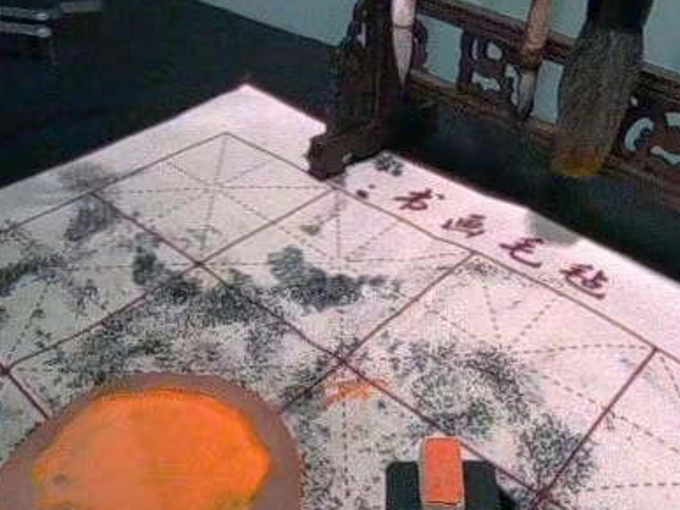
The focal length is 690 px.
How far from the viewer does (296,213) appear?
15.27 inches

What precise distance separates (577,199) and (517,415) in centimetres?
16.6

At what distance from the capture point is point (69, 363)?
30.4 cm

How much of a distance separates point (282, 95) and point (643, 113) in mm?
276

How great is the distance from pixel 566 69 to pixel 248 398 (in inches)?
7.33

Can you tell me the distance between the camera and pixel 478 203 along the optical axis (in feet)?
1.279

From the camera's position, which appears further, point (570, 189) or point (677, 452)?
point (570, 189)

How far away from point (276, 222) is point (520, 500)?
0.660 feet

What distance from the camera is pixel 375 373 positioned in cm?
29.4

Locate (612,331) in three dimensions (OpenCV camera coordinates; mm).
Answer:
(124, 35, 305)

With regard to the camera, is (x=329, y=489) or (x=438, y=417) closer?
(x=329, y=489)

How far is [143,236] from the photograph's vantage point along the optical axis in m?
0.374

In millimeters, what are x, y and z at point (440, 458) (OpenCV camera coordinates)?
(23, 47, 157)

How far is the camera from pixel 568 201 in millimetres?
388

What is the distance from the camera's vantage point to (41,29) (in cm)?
31.2

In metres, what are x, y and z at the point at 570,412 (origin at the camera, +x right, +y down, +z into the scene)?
(0.093, 0.064, 0.271)

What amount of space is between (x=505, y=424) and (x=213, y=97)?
331 mm

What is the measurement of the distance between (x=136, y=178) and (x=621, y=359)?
289 millimetres

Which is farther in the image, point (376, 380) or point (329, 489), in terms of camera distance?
point (376, 380)

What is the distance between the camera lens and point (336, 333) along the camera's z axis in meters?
0.313

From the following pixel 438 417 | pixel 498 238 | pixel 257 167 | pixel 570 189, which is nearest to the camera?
pixel 438 417

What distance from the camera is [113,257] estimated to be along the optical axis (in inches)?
14.22

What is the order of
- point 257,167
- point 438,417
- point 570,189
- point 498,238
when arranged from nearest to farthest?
point 438,417 → point 498,238 → point 570,189 → point 257,167
